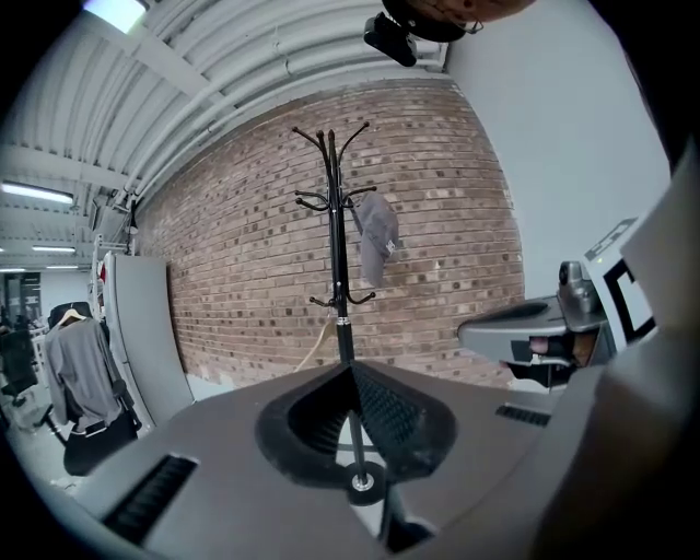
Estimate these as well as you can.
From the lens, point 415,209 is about 0.780 m away.
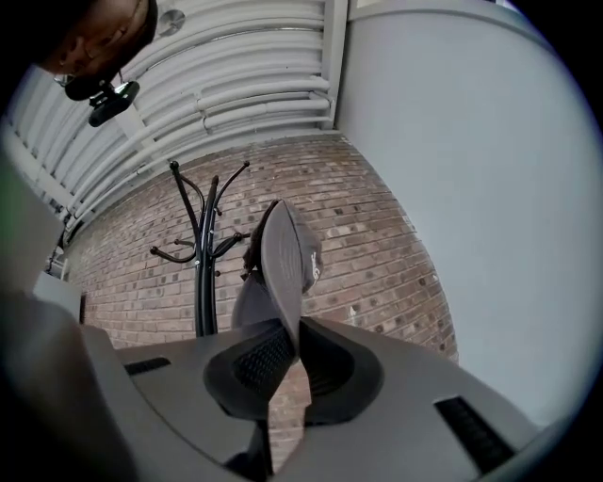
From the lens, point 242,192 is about 0.821 m away.
